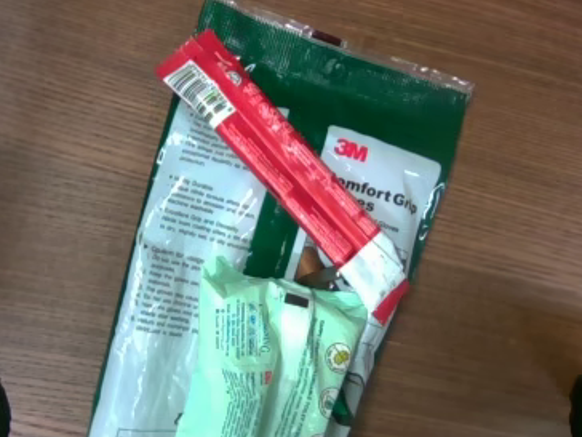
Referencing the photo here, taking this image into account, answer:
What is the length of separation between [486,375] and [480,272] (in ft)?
0.176

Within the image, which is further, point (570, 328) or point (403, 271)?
point (570, 328)

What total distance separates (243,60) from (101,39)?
69mm

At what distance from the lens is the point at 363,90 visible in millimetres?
257

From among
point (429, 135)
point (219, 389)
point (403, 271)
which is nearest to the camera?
point (219, 389)

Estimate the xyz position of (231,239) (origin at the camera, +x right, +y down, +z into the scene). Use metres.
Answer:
(-0.028, 0.010, 0.243)

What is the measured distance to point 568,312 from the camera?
274mm

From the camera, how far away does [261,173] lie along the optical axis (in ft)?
0.763

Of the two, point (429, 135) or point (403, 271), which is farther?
point (429, 135)

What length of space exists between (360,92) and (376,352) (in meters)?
0.131

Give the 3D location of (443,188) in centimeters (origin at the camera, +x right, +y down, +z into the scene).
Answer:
(7.9, -1.6, 26.5)

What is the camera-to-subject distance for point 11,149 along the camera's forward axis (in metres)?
0.246

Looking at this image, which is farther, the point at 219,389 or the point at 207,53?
the point at 207,53

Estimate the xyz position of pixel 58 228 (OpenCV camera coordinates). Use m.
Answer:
(-0.110, 0.005, 0.247)

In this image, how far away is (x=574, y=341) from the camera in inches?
10.78

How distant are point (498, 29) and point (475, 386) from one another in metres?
0.188

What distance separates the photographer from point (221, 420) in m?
0.213

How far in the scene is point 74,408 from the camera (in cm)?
24.8

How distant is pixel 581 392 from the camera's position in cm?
8.9

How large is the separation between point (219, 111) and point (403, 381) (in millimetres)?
162

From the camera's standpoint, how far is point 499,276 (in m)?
0.270

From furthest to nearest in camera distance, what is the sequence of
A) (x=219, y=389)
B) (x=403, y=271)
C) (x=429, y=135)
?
1. (x=429, y=135)
2. (x=403, y=271)
3. (x=219, y=389)

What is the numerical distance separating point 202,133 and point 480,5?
6.38 inches
